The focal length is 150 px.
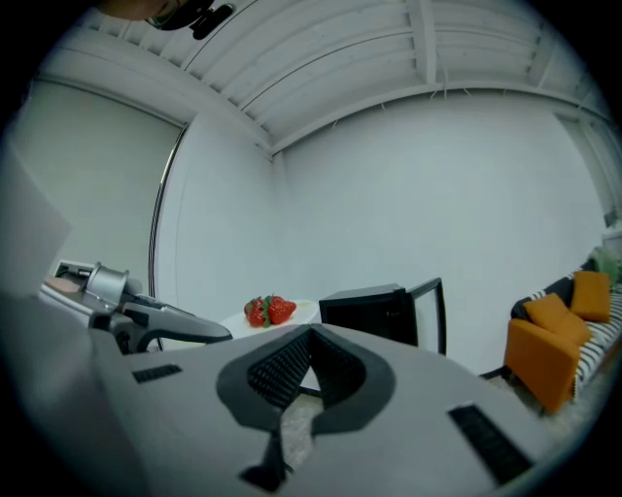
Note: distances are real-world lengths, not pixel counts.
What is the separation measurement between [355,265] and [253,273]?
806mm

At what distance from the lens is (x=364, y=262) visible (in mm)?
1121

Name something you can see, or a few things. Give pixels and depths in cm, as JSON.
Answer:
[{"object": "strawberries", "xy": [270, 309], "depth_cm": 18.6}]

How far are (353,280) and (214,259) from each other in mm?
1020

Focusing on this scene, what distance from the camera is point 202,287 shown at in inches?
28.83

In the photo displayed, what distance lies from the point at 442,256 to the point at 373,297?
0.805 m

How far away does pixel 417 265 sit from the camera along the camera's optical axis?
3.157 ft

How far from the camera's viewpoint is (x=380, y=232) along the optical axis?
3.602 feet

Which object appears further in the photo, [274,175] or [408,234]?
[274,175]

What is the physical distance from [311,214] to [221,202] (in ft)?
2.551

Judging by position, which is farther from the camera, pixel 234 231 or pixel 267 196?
pixel 267 196

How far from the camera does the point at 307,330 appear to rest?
0.331ft

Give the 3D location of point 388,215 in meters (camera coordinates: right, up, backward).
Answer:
(0.609, 0.267, -1.086)

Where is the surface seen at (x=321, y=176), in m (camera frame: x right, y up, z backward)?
(0.090, 0.719, -1.374)

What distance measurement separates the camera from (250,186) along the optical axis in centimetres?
124.1

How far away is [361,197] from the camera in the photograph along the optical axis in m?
1.191

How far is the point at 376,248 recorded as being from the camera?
109.7 cm

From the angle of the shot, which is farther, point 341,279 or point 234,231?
point 341,279
